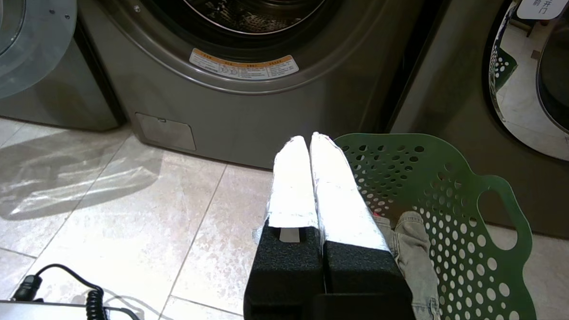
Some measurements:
**Question:** How far off is the point at (x=217, y=38) from whoever took this picture?
**Answer:** approx. 697 mm

**Question:** What distance is the point at (x=110, y=91) from the camera at?
**Answer:** approx. 894 mm

**Question:** What's the as-the-crow-flies distance from the point at (x=254, y=63) to the point at (x=395, y=160)?
**Answer:** approx. 378 mm

**Question:** Work out how far the point at (x=254, y=63) is from the camera's viewpoint.
**Answer:** approx. 684 mm

**Question:** Depth estimate for the point at (x=81, y=217), please.
**Answer:** approx. 811 mm

**Question:** distance from camera to the point at (x=174, y=68)?
**Answer:** approx. 696 mm

**Question:** how much further back is the point at (x=233, y=193) compared to the point at (x=395, y=160)
**Answer:** approx. 209 mm

